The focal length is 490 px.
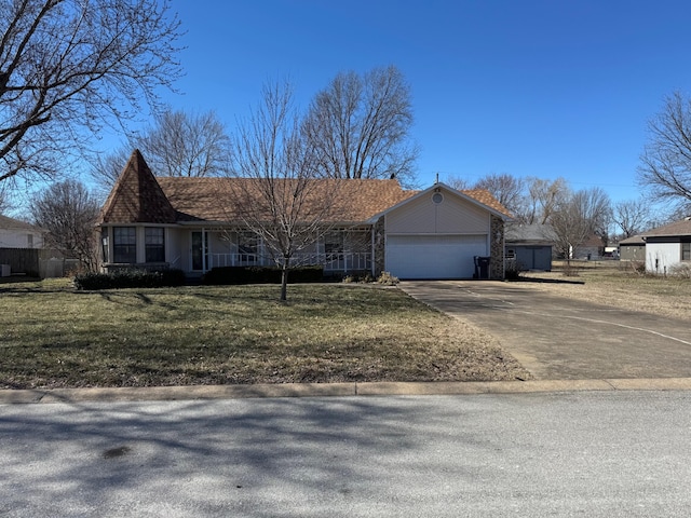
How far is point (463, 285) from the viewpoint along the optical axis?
20.5 meters

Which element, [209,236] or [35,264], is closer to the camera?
[209,236]

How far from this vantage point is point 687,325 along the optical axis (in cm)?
1047

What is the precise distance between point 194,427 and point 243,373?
5.37 feet

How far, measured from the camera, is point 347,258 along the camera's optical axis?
23953 millimetres

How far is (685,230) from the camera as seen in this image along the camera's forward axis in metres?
32.7

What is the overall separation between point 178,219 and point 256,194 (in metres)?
7.22

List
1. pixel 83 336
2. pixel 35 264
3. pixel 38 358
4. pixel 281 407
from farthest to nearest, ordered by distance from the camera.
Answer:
pixel 35 264, pixel 83 336, pixel 38 358, pixel 281 407

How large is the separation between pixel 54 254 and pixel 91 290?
24.5 m

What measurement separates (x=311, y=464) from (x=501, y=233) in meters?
22.3

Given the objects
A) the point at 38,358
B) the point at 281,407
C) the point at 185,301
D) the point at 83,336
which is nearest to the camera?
the point at 281,407

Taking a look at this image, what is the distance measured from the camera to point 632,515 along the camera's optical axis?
10.2ft

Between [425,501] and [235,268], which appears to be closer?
[425,501]

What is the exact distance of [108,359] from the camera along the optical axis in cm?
680

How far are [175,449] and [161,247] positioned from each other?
18.0m

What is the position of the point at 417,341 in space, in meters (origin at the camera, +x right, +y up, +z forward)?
(1.21, -1.39, 8.20)

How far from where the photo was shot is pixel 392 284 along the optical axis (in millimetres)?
20453

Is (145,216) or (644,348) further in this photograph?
(145,216)

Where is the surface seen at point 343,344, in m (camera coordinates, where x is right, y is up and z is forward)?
(-0.03, -1.38, 7.84)

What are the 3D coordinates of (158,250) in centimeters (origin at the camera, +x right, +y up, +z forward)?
(-797, 34, 2073)

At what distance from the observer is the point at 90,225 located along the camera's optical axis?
1076 inches

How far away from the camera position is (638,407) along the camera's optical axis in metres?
5.23

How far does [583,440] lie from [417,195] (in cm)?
1936
